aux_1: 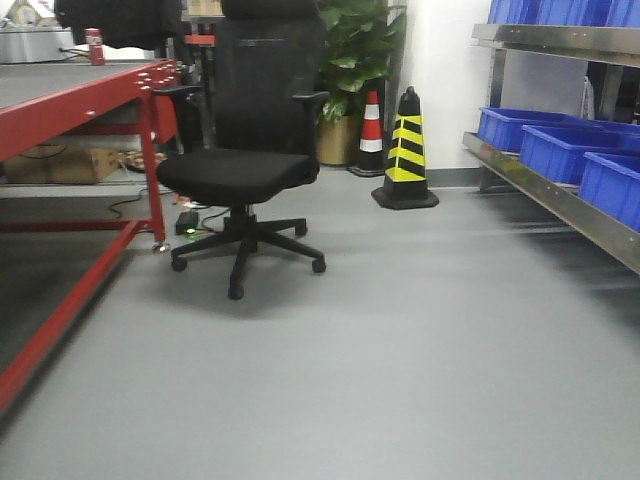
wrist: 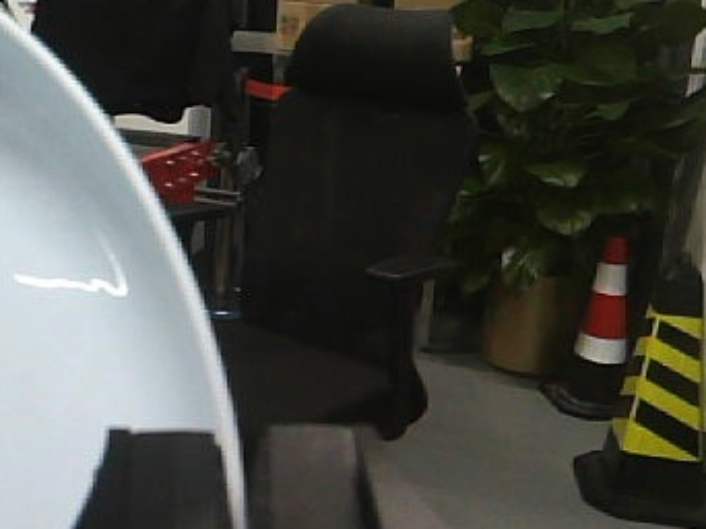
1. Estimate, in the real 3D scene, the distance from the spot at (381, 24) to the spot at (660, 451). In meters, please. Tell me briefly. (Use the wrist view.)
Estimated: 1.14 m.
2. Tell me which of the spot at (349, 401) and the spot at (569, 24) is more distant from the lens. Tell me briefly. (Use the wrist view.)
I'd go with the spot at (569, 24).
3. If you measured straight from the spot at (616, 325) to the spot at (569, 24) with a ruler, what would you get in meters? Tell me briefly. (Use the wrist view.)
About 0.80 m, straight-line.
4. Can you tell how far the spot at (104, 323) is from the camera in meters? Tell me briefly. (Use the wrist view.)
Roughly 0.15 m.
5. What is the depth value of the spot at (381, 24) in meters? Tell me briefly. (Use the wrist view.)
Its depth is about 1.97 m.
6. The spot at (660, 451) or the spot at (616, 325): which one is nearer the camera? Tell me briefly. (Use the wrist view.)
It's the spot at (660, 451).
